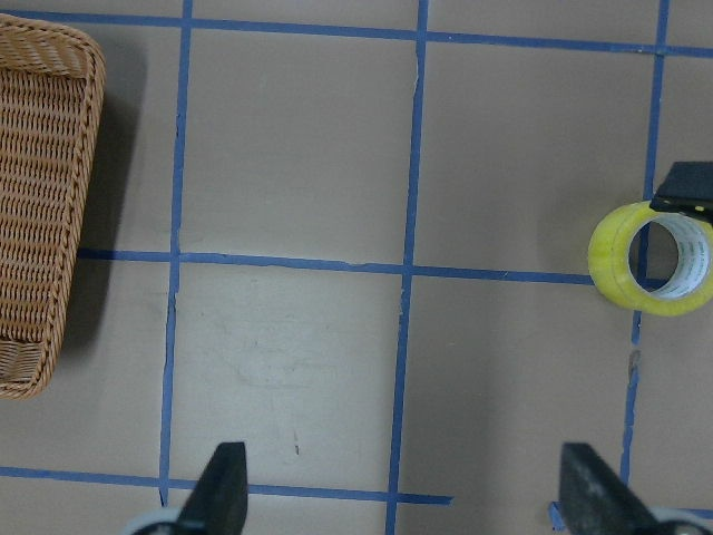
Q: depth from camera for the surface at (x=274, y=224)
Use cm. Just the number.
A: 53.5
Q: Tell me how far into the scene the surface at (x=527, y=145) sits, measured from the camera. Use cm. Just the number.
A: 53.0
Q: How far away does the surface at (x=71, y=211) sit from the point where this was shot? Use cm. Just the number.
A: 50.0
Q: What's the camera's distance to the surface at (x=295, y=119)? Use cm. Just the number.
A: 53.1
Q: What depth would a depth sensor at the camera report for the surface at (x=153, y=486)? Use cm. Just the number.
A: 54.4
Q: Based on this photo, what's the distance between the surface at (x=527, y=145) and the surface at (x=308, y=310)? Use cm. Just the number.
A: 28.3
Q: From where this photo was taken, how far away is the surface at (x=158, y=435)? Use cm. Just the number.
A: 54.2
